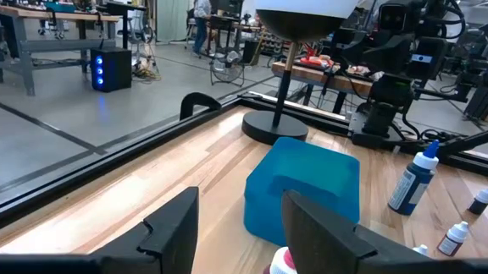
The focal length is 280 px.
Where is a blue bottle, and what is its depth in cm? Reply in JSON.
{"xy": [418, 173], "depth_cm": 38.7}
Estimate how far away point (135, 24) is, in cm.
455.7
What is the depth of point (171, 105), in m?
3.391
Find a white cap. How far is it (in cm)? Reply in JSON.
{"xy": [458, 232], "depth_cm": 33.8}
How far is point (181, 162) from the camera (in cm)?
46.2
